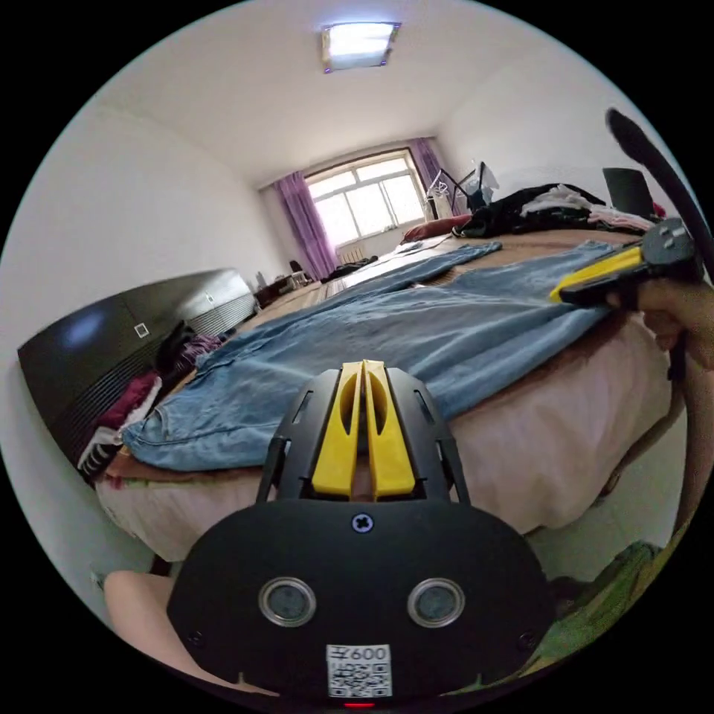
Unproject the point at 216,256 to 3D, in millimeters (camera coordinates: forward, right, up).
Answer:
(1754, -1542, 1157)

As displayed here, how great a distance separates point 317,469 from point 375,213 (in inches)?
201.24

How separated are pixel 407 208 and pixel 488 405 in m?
5.221

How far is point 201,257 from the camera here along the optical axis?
1.519 metres

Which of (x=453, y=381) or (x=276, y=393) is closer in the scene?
(x=453, y=381)

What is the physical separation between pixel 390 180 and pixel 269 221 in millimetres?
2776

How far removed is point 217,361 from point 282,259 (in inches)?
162.04

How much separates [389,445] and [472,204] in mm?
3464

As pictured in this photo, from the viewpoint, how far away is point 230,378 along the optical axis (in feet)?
1.024

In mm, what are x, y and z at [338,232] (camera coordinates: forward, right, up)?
(4042, -479, 2876)

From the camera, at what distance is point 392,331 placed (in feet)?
0.829

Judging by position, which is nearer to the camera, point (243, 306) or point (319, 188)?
point (243, 306)

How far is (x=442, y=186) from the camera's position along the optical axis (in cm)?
247.4

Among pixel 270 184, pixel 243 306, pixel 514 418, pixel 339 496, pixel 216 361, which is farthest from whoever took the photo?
pixel 270 184

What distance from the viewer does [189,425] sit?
229mm

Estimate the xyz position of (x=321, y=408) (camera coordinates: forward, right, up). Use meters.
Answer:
(0.091, -0.017, -0.019)

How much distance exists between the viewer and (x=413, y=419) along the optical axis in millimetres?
86

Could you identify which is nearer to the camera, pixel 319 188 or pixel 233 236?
pixel 233 236

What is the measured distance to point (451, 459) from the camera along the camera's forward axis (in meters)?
0.071

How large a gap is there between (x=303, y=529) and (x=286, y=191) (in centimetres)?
514.5

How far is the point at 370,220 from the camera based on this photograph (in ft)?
13.058

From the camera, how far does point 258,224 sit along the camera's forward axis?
302.3 centimetres

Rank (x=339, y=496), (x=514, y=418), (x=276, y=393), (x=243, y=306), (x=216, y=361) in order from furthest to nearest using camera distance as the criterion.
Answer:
(x=243, y=306) > (x=216, y=361) > (x=276, y=393) > (x=514, y=418) > (x=339, y=496)
